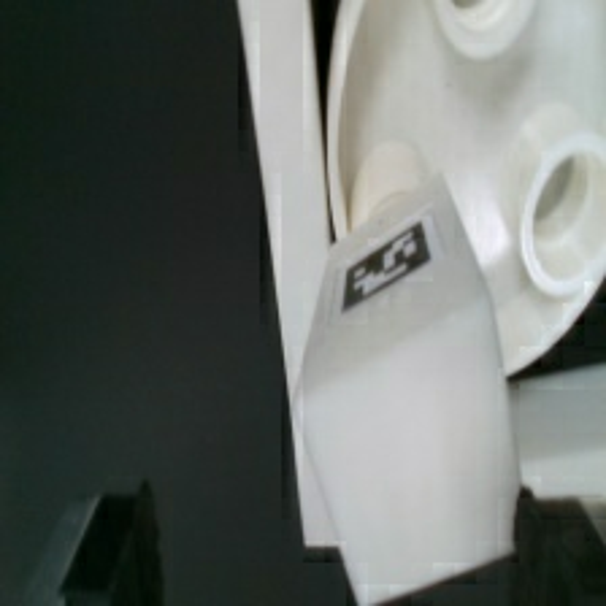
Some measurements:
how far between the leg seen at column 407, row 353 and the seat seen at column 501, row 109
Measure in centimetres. ~10.6 cm
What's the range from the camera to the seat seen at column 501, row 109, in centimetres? ~15.5 cm
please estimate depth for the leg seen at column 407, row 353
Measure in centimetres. ~7.5 cm
